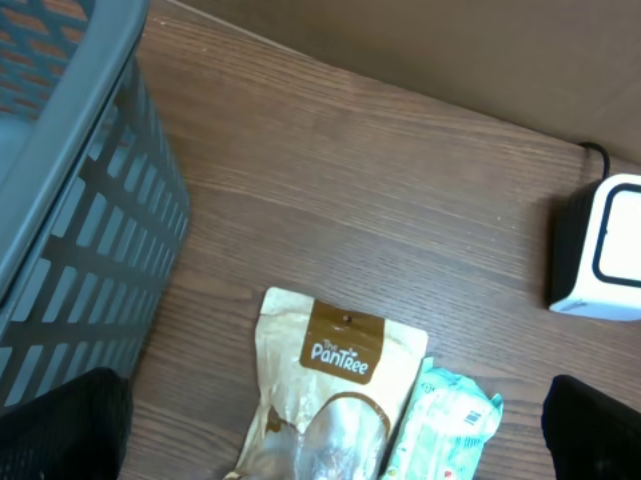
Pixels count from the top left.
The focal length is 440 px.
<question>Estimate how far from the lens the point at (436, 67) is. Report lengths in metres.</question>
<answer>I'd estimate 0.424 m.</answer>
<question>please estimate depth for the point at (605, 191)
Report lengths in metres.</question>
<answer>The depth is 0.351 m.</answer>
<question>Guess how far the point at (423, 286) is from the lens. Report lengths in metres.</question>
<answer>Estimated at 0.415 m.</answer>
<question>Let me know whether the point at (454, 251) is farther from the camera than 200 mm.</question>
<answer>yes</answer>
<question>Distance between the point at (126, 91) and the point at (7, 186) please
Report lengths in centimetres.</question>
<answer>They're about 7.8 cm apart.</answer>
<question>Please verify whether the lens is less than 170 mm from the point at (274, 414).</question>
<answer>no</answer>
